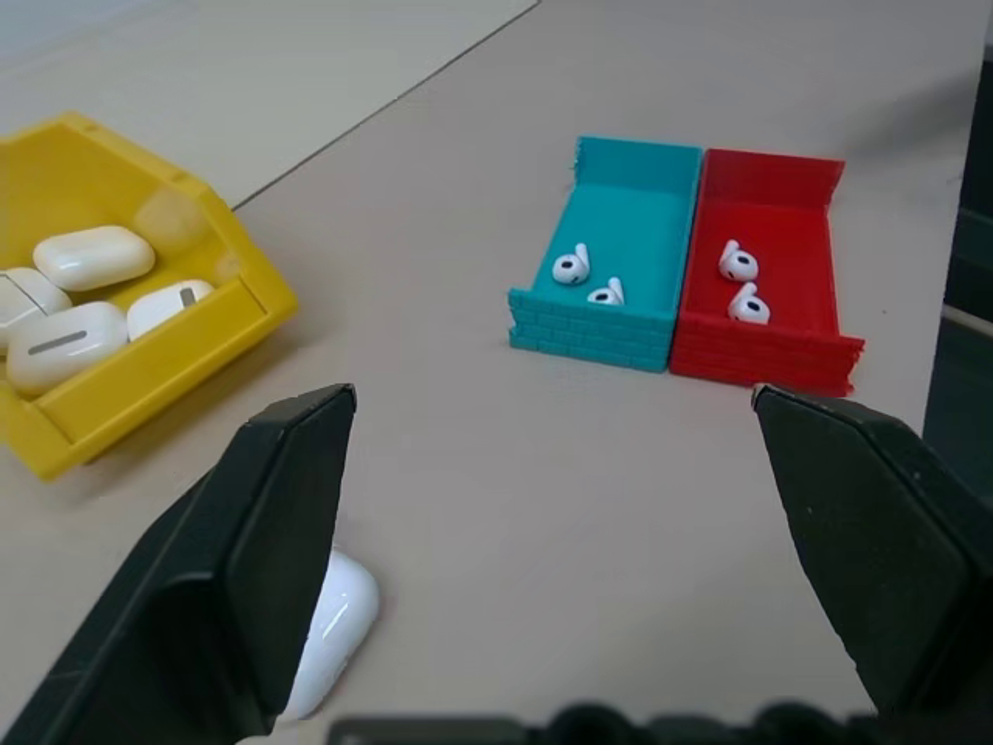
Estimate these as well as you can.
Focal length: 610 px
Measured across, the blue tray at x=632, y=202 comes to 71 mm.
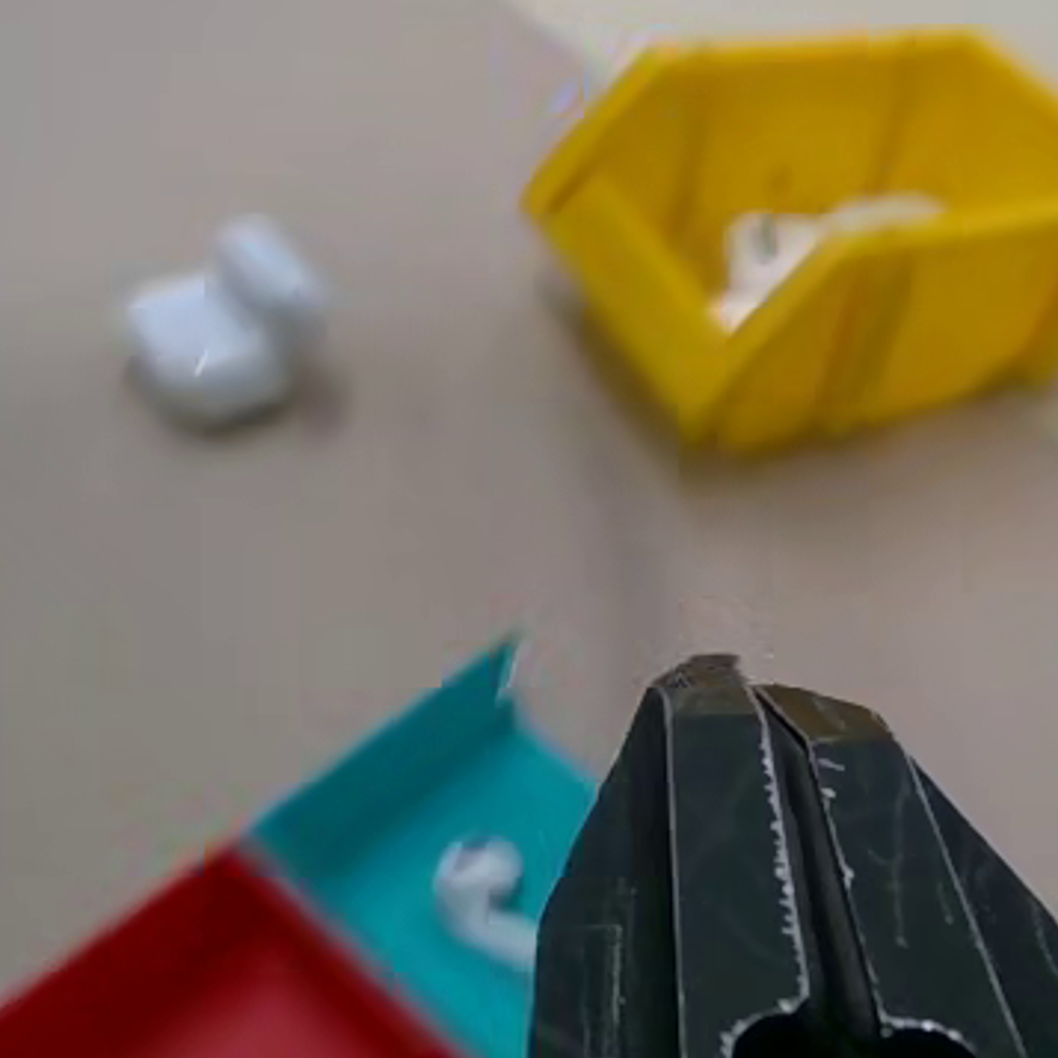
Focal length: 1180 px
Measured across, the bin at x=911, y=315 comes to 164 mm.
